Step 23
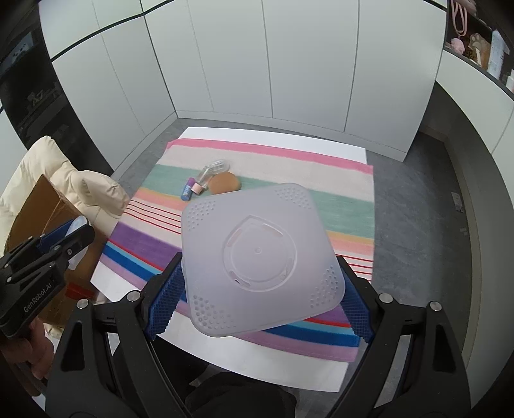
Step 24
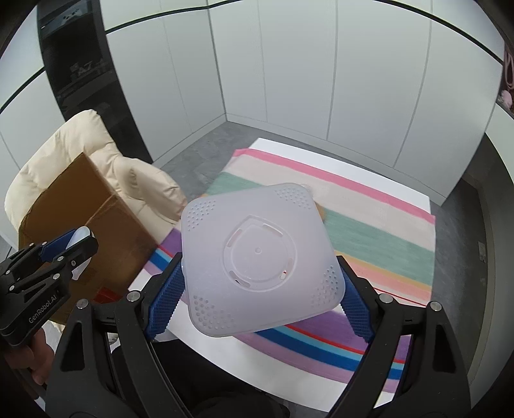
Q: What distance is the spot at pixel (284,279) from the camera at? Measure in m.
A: about 0.090 metres
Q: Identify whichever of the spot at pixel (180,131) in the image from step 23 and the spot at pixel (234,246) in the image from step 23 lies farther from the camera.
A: the spot at pixel (180,131) in the image from step 23
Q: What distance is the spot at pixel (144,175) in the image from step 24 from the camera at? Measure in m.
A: about 0.423 metres
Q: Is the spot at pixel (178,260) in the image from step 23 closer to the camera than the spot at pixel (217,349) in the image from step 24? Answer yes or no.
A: yes
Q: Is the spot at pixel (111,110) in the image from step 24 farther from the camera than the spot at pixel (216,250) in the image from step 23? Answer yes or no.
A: yes
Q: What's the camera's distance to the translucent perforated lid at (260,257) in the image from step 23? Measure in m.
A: about 0.095 metres
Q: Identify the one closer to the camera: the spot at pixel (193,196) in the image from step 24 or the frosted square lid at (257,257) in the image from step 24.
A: the frosted square lid at (257,257) in the image from step 24
